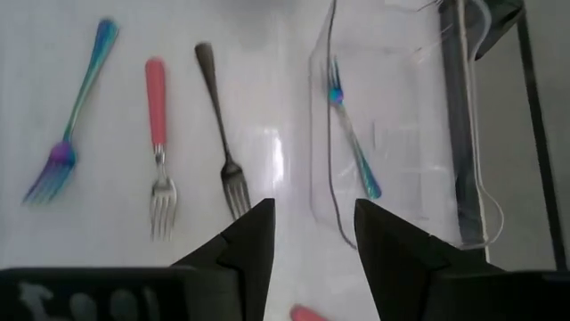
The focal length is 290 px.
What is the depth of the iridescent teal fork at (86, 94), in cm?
29.7
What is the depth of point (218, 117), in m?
0.327
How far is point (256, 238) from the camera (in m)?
0.073
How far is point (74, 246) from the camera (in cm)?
28.0
